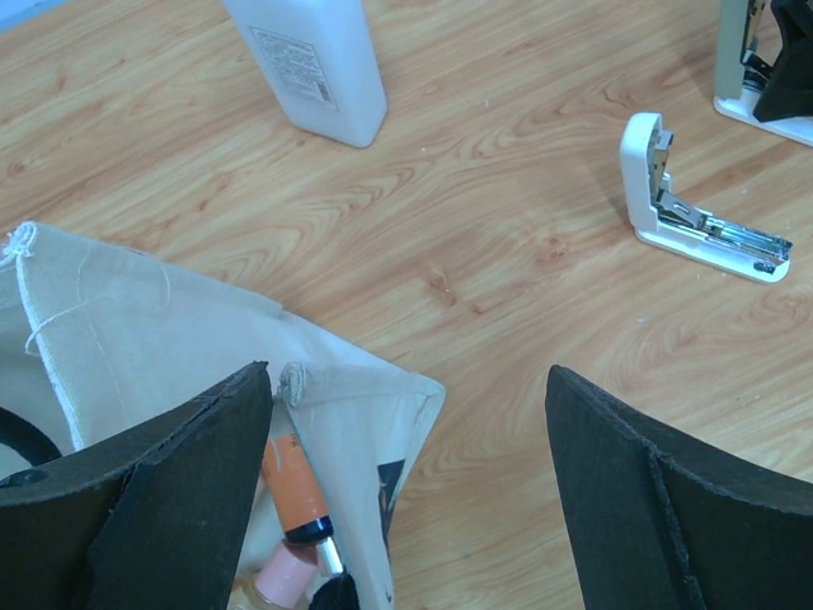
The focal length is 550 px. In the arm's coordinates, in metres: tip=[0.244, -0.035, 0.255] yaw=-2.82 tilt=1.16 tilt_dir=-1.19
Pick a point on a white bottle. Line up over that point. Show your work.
White bottle: pixel (306, 34)
Spot straight below the gripper: (457, 426)
Offset right in the image ≈ -0.079 m
Offset up in the image ≈ 0.219 m
Image right, in the arm's axes = (cos(yaw), sin(yaw)) = (cos(-2.82), sin(-2.82)) = (-0.949, -0.316)
Image up, in the arm's axes = (-sin(yaw), cos(yaw)) = (0.316, -0.949)
Move = offset right · image right + offset up · image up = -0.079 · (-0.949, -0.316) + 0.219 · (0.316, -0.949) = (0.144, -0.183) m
Goal = tip + move = (0.244, -0.035) + (0.144, -0.183) = (0.388, -0.218) m
Distance to move = √(0.144² + (-0.183)²) = 0.233 m
Lined up already (within 0.02 m)? 0.233 ≥ 0.02, so no
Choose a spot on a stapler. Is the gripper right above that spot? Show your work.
Stapler: pixel (681, 228)
Spot straight below the gripper: (457, 426)
Offset right in the image ≈ 0.157 m
Offset up in the image ≈ 0.131 m
Image right, in the arm's axes = (cos(yaw), sin(yaw)) = (cos(-2.82), sin(-2.82)) = (-0.949, -0.316)
Image up, in the arm's axes = (-sin(yaw), cos(yaw)) = (0.316, -0.949)
Move = offset right · image right + offset up · image up = 0.157 · (-0.949, -0.316) + 0.131 · (0.316, -0.949) = (-0.108, -0.174) m
Goal = tip + move = (0.244, -0.035) + (-0.108, -0.174) = (0.136, -0.209) m
Distance to move = √((-0.108)² + (-0.174)²) = 0.205 m
Lined up (within 0.02 m)? 0.205 ≥ 0.02, so no
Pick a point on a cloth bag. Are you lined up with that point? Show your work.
Cloth bag: pixel (83, 331)
Spot straight below the gripper: (457, 426)
Offset right in the image ≈ -0.114 m
Offset up in the image ≈ 0.018 m
Image right, in the arm's axes = (cos(yaw), sin(yaw)) = (cos(-2.82), sin(-2.82)) = (-0.949, -0.316)
Image up, in the arm's axes = (-sin(yaw), cos(yaw)) = (0.316, -0.949)
Move = offset right · image right + offset up · image up = -0.114 · (-0.949, -0.316) + 0.018 · (0.316, -0.949) = (0.114, 0.019) m
Goal = tip + move = (0.244, -0.035) + (0.114, 0.019) = (0.358, -0.016) m
Distance to move = √(0.114² + 0.019²) = 0.116 m
Lined up (within 0.02 m)? 0.116 ≥ 0.02, so no
